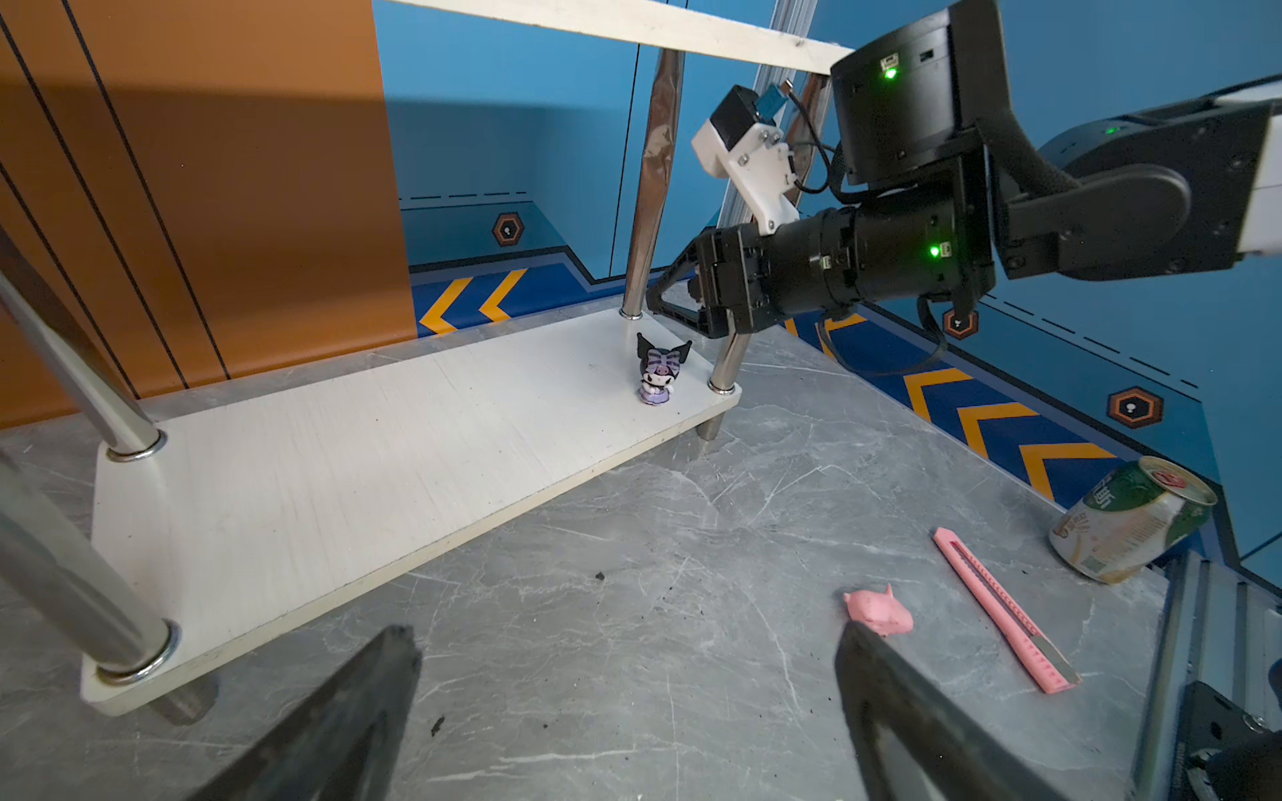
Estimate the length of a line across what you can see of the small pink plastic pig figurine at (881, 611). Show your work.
Physical span ≈ 4.2 cm
Edge pixels: (851, 617), (904, 607)
Span in the image = √((904 − 851)² + (617 − 607)²) = 54 px
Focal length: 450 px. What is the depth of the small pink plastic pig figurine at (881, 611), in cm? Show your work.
Distance = focal length × physical span ÷ span in the image = 450 × 4.2 ÷ 54 = 35.0 cm
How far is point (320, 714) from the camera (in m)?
0.069
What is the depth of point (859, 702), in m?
0.086
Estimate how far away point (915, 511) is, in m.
0.489
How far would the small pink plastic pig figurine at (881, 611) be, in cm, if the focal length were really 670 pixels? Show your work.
Distance = focal length × physical span ÷ span in the image = 670 × 4.2 ÷ 54 = 52.1 cm
